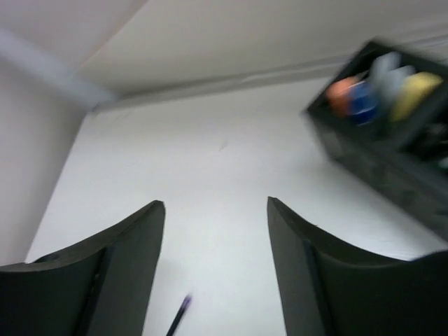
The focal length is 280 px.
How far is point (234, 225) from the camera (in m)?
0.438
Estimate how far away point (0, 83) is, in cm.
71.4
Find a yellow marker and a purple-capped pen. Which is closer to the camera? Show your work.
Yellow marker: at (418, 84), depth ≈ 24.7 cm
Purple-capped pen: at (187, 300), depth ≈ 43.0 cm
Depths: 24.7 < 43.0
Closer: yellow marker
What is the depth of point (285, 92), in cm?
48.4
